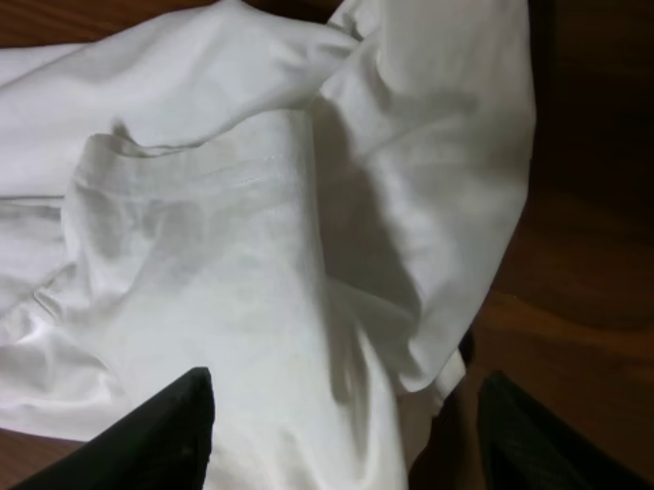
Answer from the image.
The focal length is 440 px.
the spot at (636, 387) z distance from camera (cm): 17.5
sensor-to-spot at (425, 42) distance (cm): 15.3
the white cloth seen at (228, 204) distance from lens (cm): 15.4
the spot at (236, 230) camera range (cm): 15.1
